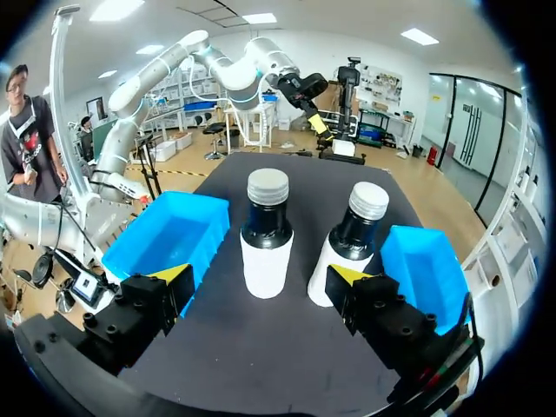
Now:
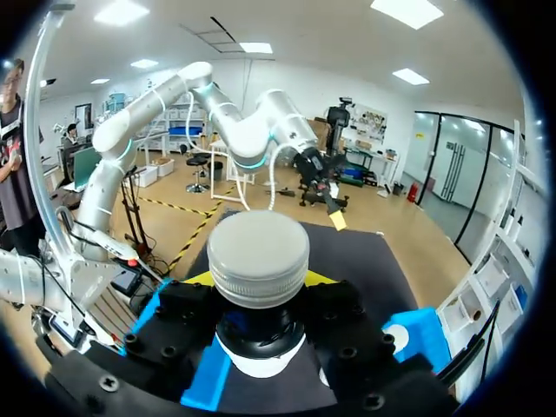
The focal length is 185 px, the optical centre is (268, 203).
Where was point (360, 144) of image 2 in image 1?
[377, 106]
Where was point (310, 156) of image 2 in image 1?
[290, 79]
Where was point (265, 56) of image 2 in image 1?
[270, 26]
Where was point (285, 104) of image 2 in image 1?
[267, 45]
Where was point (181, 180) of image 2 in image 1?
[199, 150]
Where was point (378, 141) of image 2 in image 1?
[394, 102]
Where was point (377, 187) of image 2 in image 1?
[396, 149]
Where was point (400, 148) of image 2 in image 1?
[417, 110]
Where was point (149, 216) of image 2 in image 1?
[169, 185]
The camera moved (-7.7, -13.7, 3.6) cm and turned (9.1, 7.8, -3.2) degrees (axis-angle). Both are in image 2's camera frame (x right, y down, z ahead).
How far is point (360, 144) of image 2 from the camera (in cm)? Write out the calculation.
In image 1: (377, 106)
Lens distortion: too large to triangulate
Depth by eye ≈ 392.8 cm
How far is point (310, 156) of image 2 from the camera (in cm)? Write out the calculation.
In image 1: (290, 79)
Lens distortion: too large to triangulate
Depth by eye ≈ 39.2 cm
